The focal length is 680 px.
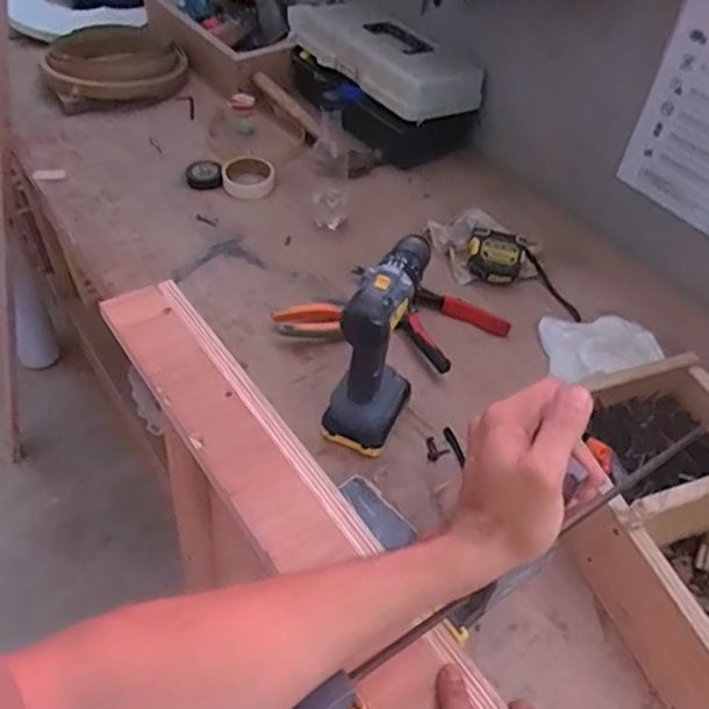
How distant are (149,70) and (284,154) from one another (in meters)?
0.280

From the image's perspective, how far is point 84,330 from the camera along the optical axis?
1.717 m

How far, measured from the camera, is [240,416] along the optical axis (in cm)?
61.5

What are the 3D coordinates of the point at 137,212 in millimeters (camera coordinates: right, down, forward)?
(-338, -222, 1061)

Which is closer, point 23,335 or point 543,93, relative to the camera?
point 543,93

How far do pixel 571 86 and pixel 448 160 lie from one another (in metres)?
0.227

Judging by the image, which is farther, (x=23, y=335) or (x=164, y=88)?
(x=23, y=335)

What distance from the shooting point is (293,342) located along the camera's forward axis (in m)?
0.898

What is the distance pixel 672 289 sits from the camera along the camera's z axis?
1.048 meters

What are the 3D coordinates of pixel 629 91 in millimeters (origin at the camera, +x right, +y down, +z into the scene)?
(410, -393, 1016)

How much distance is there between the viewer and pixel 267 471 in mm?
566

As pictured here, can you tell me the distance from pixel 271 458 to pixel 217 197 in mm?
672

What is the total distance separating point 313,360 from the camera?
887 millimetres

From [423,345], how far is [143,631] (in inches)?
22.16

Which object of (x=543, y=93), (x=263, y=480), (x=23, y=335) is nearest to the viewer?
(x=263, y=480)

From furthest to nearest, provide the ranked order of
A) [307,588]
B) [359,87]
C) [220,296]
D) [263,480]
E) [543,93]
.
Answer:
1. [359,87]
2. [543,93]
3. [220,296]
4. [263,480]
5. [307,588]

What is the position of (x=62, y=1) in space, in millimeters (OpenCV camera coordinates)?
(-619, -747, 1440)

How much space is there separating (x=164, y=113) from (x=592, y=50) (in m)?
0.755

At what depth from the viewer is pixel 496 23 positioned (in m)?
1.023

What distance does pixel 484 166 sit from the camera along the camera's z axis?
45.56 inches

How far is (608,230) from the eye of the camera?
1093 mm

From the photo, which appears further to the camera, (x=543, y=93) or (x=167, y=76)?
(x=167, y=76)

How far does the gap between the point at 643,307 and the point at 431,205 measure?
38.2cm
